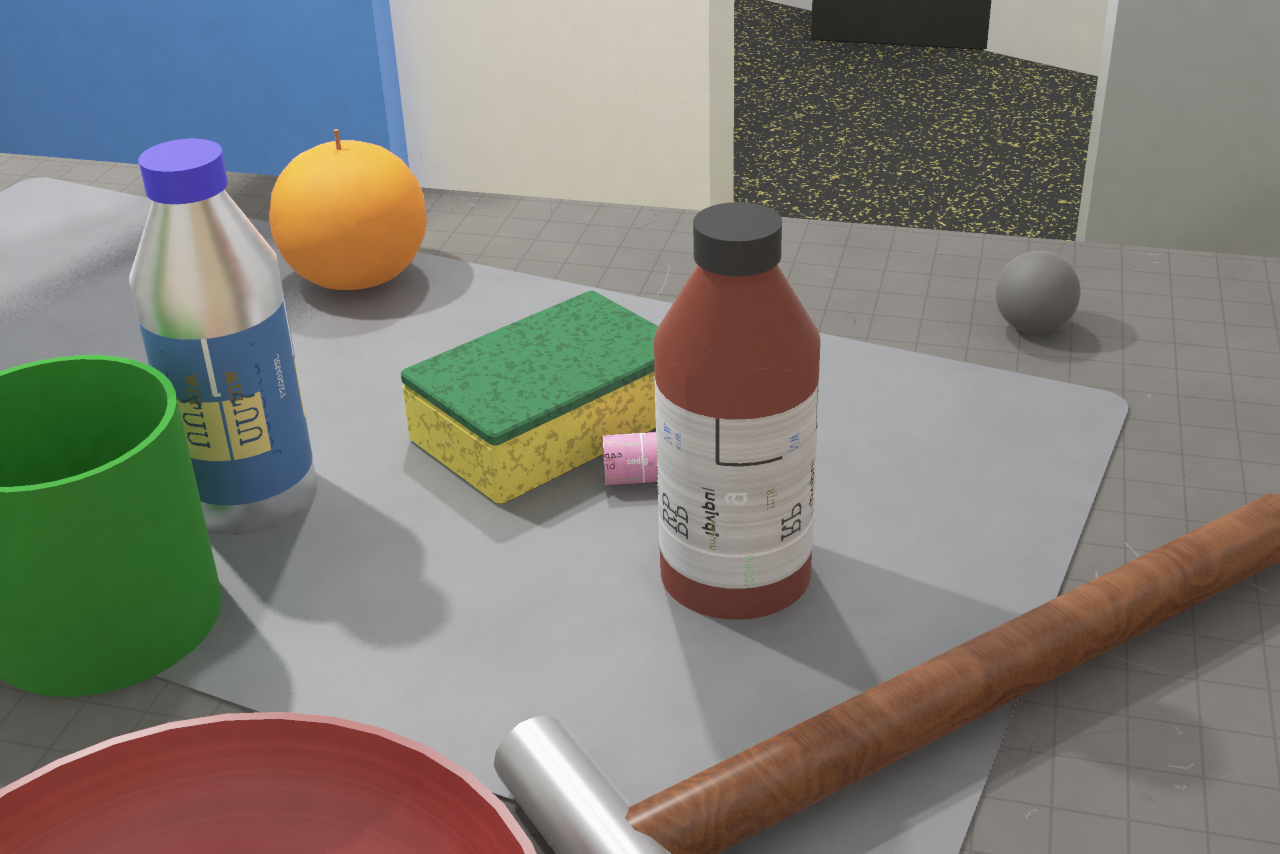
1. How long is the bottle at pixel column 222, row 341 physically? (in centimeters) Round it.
16 centimetres
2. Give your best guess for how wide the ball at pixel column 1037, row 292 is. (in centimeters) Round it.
4 centimetres
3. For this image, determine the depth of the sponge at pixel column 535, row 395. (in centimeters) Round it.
65 centimetres
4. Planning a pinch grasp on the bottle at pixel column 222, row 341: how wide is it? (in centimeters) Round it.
5 centimetres
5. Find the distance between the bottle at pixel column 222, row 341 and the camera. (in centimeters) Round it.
58 centimetres
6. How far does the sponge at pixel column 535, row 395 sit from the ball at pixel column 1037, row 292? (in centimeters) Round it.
25 centimetres
